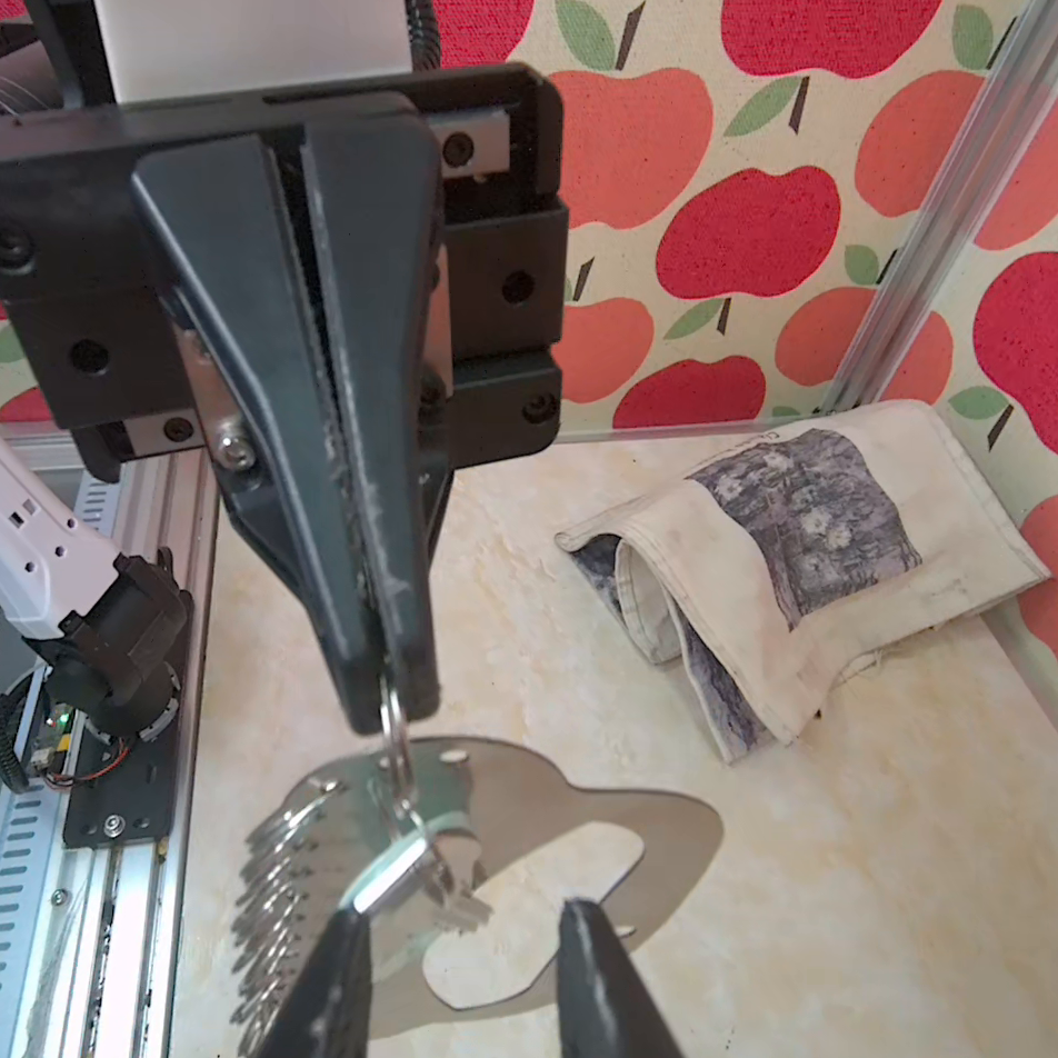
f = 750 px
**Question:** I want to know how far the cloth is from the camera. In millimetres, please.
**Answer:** I'd say 647 mm.

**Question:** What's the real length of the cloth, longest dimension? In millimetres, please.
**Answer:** I'd guess 349 mm.

